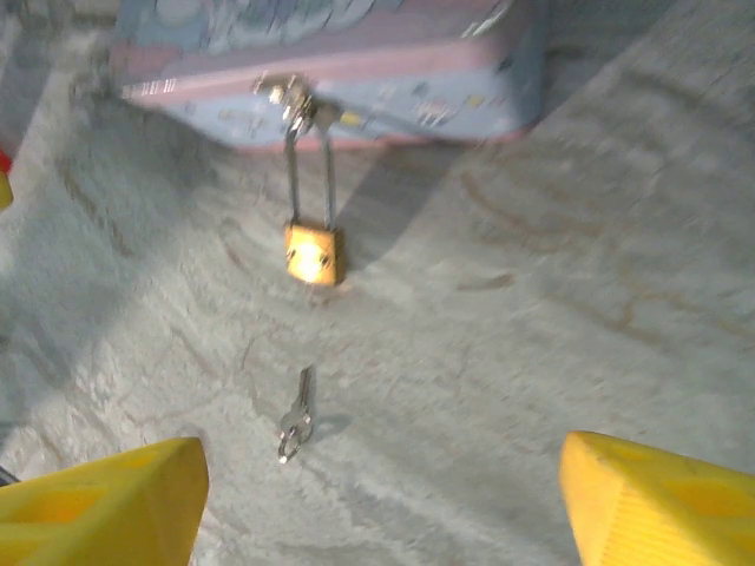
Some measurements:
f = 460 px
1. lateral delta fingertips to the key at [297, 421]
a. 4.0 cm to the right
b. 4.0 cm to the left
b
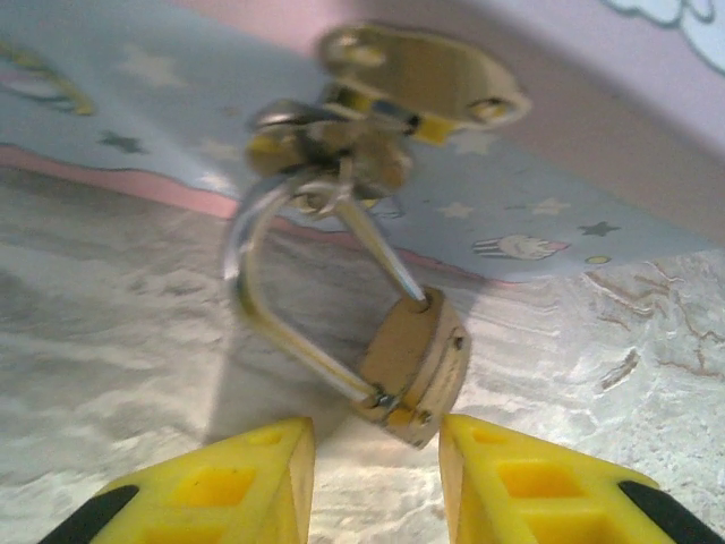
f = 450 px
2. lateral delta fingertips to the brass-coloured hasp plate at [432, 82]
0.5 cm to the right
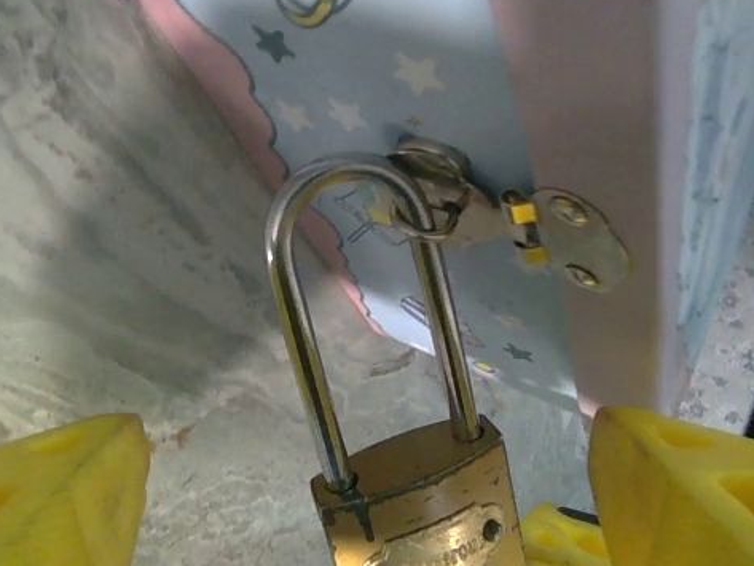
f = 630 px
3. lateral delta fingertips to the brass padlock
0.8 cm to the right
